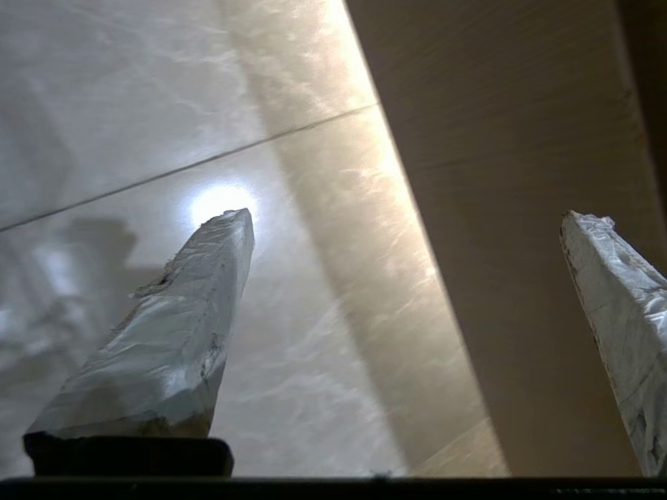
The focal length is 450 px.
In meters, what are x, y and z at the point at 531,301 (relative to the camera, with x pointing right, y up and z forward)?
(0.161, -0.041, 0.351)

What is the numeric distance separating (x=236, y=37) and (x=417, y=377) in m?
0.559

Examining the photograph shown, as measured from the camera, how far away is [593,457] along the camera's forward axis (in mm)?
362

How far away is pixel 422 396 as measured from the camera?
716 mm

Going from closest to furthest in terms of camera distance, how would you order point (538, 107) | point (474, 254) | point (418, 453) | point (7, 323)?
point (538, 107) < point (474, 254) < point (7, 323) < point (418, 453)

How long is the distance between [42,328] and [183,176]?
0.786 ft

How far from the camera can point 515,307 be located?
1.232 ft

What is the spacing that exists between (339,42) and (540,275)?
0.468 meters

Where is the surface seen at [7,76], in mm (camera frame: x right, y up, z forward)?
(-358, 192, 526)

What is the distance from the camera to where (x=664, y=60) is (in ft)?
0.626

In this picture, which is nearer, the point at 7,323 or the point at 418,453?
the point at 7,323

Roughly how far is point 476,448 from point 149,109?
68.0 centimetres

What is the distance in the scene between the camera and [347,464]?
67.2 cm

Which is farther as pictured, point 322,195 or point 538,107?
point 322,195

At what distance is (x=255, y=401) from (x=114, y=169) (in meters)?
0.348

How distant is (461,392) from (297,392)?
0.286 m

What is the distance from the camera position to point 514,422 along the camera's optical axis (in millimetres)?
465

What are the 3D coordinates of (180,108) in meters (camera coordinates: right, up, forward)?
(-0.190, 0.178, 0.582)

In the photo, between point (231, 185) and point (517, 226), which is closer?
point (517, 226)

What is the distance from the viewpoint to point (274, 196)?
625 millimetres

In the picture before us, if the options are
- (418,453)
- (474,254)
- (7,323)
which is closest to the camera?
(474,254)

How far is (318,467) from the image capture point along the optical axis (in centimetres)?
66.1

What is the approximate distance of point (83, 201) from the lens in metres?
0.556
